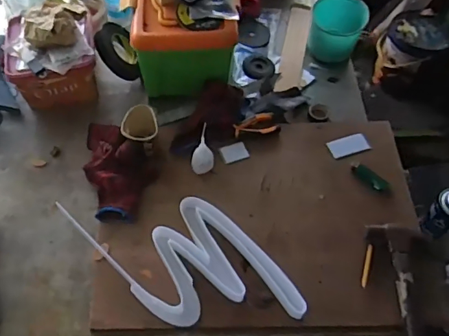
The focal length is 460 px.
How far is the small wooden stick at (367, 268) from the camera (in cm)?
81.8
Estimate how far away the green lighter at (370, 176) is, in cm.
91.0
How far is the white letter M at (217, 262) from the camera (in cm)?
79.5
